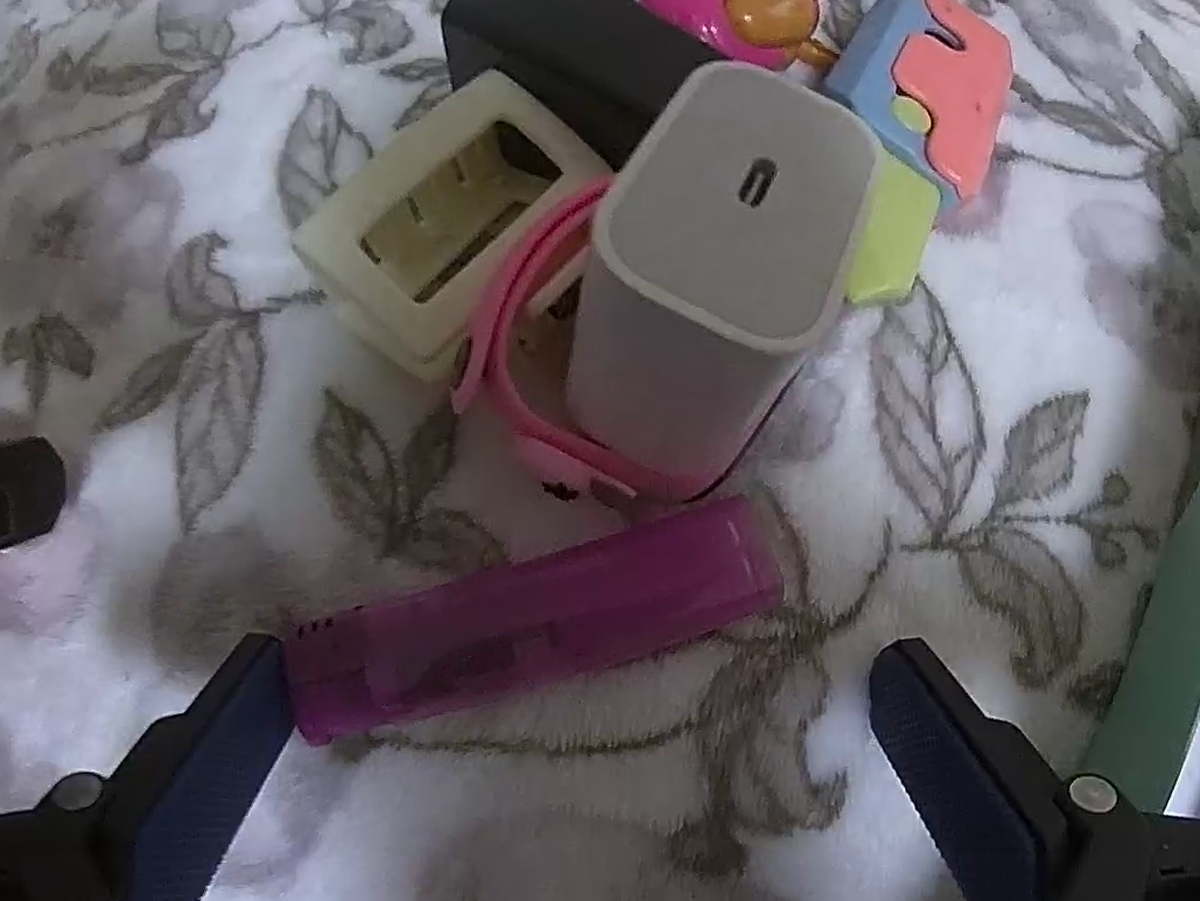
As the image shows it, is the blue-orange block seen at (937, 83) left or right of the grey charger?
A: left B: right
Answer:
B
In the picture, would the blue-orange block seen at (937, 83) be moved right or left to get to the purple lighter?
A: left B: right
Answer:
A
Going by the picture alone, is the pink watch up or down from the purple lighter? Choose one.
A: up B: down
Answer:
A
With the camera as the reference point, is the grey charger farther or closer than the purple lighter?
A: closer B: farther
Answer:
A
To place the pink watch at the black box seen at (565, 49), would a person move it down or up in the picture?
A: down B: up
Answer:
B
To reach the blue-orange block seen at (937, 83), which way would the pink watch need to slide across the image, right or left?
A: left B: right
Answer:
B
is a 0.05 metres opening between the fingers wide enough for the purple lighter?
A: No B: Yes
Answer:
B
